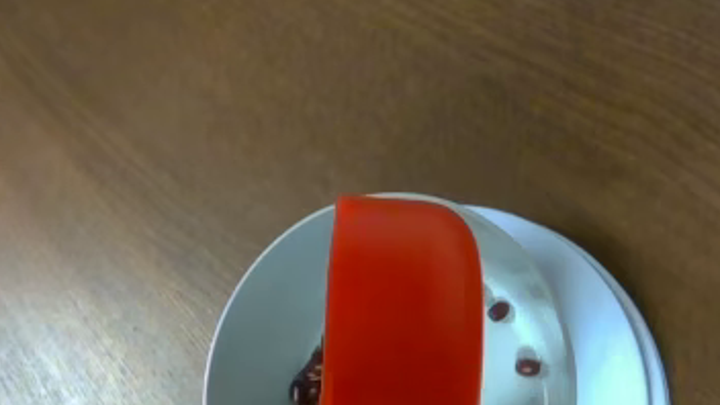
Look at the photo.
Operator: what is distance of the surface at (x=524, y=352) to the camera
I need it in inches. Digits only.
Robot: 8.6
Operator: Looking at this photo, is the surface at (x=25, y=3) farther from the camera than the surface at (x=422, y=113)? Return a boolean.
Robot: True
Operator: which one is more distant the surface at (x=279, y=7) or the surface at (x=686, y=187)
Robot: surface at (x=279, y=7)
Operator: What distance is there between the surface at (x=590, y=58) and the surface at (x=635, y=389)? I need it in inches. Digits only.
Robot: 5.9
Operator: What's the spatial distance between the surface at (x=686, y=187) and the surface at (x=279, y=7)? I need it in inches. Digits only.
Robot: 9.5
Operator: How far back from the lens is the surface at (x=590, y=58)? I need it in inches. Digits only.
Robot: 11.6
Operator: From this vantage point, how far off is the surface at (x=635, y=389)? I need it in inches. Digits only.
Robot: 8.1
